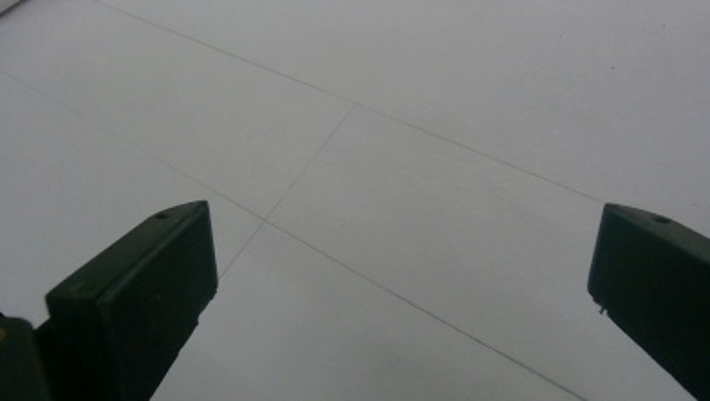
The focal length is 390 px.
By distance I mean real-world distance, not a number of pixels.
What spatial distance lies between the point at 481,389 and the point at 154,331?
0.465 feet

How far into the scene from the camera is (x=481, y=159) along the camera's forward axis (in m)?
0.22

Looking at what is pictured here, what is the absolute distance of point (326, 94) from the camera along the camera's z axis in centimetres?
25.4

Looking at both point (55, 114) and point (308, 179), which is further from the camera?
point (55, 114)

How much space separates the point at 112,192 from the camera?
0.776 feet

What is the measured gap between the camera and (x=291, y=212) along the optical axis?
216mm

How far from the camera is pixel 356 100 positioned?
24.9 cm

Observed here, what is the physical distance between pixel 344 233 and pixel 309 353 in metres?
0.06

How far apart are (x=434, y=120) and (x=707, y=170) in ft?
0.47

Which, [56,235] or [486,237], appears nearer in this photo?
[486,237]

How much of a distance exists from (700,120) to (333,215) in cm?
21.0

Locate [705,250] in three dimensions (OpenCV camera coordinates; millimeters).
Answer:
(62, 9, 68)

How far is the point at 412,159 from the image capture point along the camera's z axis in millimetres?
222

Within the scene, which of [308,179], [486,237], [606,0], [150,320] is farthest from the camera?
[606,0]

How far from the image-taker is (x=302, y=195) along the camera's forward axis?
220 mm

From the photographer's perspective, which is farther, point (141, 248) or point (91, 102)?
point (91, 102)

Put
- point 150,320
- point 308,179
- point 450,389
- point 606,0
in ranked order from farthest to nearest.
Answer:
point 606,0
point 308,179
point 450,389
point 150,320

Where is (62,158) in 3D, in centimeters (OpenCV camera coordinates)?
(-18.8, -2.7, 25.5)

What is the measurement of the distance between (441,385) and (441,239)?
6.7 centimetres

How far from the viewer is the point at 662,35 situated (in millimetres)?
245

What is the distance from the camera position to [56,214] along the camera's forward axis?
0.23 metres

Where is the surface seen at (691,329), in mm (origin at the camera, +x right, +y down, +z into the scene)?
(60, 23, 68)

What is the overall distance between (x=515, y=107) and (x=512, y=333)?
131 millimetres
